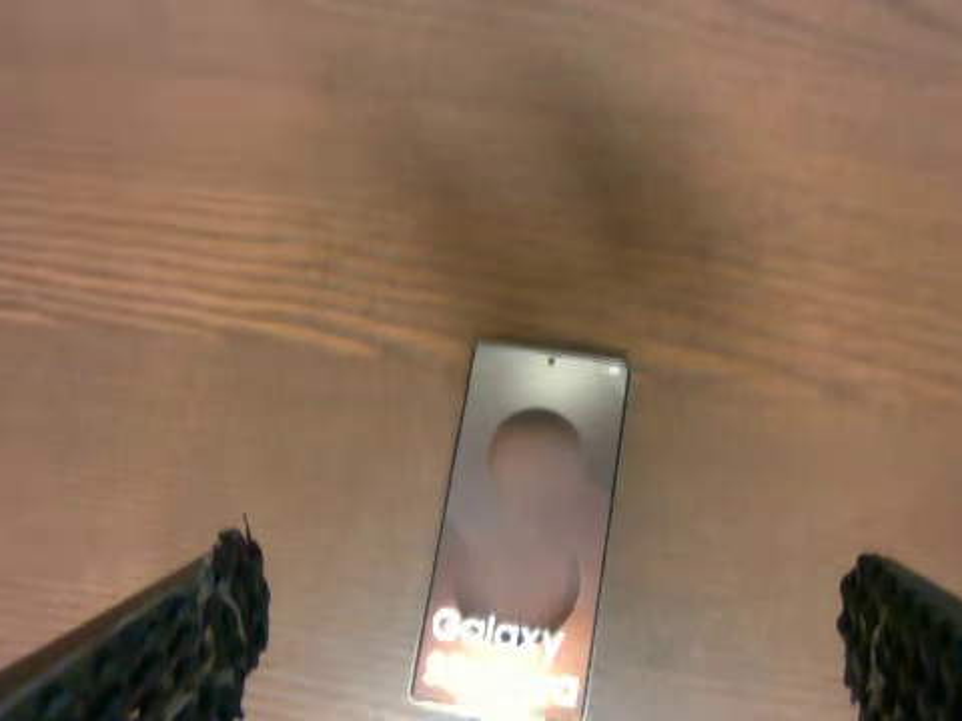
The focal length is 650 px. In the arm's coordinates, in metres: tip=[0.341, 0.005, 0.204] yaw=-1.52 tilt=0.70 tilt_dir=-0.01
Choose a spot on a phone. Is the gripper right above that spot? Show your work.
Phone: pixel (536, 499)
Where the gripper would land: (540, 546)
Gap right in the picture ≈ -0.002 m
Gap up in the picture ≈ 0.021 m
Picture right, in the arm's axes = (cos(yaw), sin(yaw)) = (cos(-1.52), sin(-1.52)) = (0.051, -0.999)
Picture up, in the arm's axes = (-sin(yaw), cos(yaw)) = (0.999, 0.051)
Move = gap right * picture right + gap up * picture up = -0.002 * (0.051, -0.999) + 0.021 * (0.999, 0.051) = (0.021, 0.003) m
Goal = tip + move = (0.341, 0.005) + (0.021, 0.003) = (0.362, 0.008) m
Length of the move = sqrt(0.021^2 + 0.003^2) = 0.021 m
Lined up (within 0.02 m)? 0.021 >= 0.02, so no
